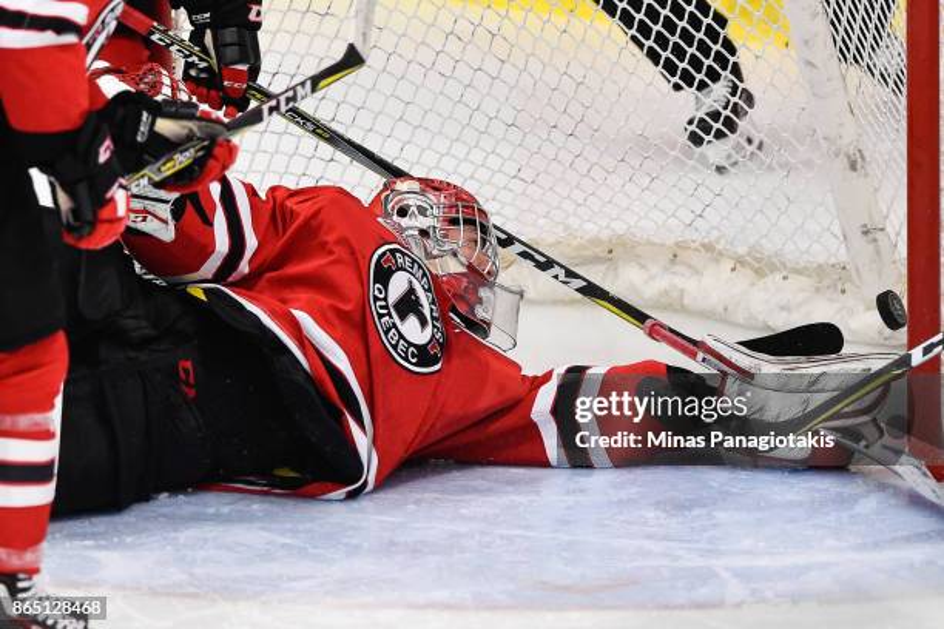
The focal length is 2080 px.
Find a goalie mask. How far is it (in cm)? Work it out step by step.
Position in the image: (454, 252)
Endpoints: (404, 179), (514, 346)
Size in the image = √((514 − 404)² + (346 − 179)²) = 200 px
Physical size ≈ 39.0 cm
Distance from the camera = focal length × physical size ÷ size in the image = 2080 × 39.0 ÷ 200 = 405.6 cm
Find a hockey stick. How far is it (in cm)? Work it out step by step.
Position in the image: (252, 117)
Endpoints: (128, 185), (360, 56)
Size in the image = √((360 − 128)² + (185 − 56)²) = 265 px
Physical size ≈ 42.8 cm
Distance from the camera = focal length × physical size ÷ size in the image = 2080 × 42.8 ÷ 265 = 335.9 cm
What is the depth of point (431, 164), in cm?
534.9
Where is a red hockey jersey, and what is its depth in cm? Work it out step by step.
Position in the image: (375, 335)
Endpoints: (176, 210), (611, 464)
Size in the image = √((611 − 176)² + (464 − 210)²) = 504 px
Physical size ≈ 95.5 cm
Distance from the camera = focal length × physical size ÷ size in the image = 2080 × 95.5 ÷ 504 = 394.1 cm
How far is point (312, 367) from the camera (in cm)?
377.8
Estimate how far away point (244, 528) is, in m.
3.599
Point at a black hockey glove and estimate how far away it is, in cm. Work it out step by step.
Position in the image: (90, 187)
Endpoints: (85, 119), (93, 247)
Size in the image = √((93 − 85)² + (247 − 119)²) = 128 px
Physical size ≈ 18.6 cm
Distance from the camera = focal length × physical size ÷ size in the image = 2080 × 18.6 ÷ 128 = 302.2 cm
